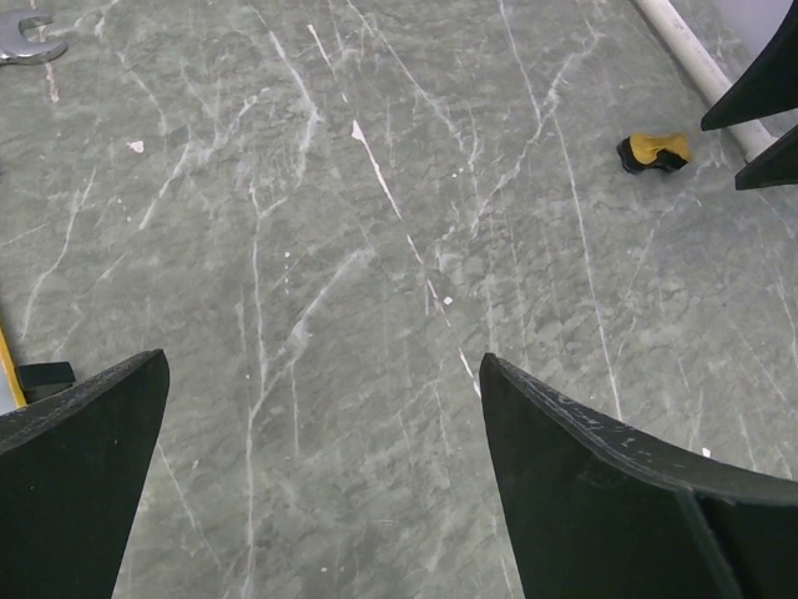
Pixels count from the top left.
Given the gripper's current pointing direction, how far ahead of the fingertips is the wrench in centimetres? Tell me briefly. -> It's 30.1 centimetres.
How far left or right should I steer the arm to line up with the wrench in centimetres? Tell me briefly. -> Should be 24.4 centimetres left.
